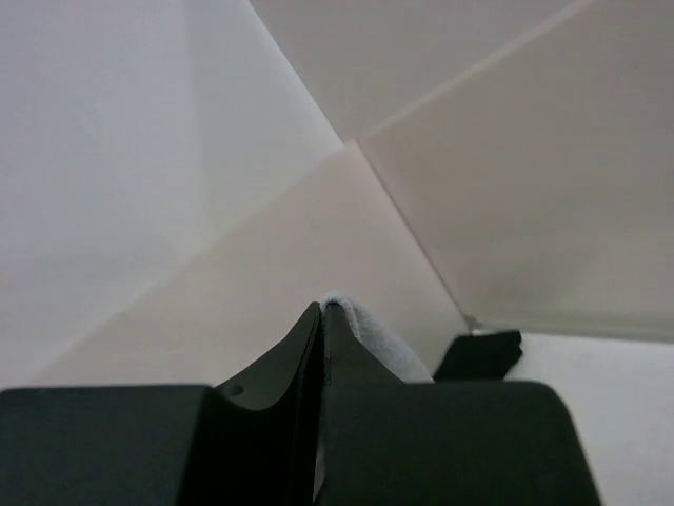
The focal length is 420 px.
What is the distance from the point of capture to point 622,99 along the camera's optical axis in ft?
1.702

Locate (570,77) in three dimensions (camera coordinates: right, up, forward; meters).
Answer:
(0.307, 0.237, 0.543)

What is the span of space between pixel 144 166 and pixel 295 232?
303 millimetres

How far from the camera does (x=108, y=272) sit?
2.202 feet

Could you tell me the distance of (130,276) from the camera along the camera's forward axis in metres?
0.688

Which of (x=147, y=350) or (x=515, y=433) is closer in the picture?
(x=515, y=433)

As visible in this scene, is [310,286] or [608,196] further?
[310,286]

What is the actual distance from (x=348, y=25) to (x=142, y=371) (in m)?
0.696

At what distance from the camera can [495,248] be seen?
0.858 m

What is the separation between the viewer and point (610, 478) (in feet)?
1.813

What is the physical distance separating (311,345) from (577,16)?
0.585 m

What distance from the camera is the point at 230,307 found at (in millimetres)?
774

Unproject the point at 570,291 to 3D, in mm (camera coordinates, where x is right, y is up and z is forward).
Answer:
(449, -67, 797)

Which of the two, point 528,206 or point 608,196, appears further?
point 528,206

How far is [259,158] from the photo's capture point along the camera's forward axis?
2.710ft

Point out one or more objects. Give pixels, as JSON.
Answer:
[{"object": "grey fabric", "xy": [384, 342]}]

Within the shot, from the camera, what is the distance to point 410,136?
2.654 feet

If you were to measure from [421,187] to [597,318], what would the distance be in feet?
1.415
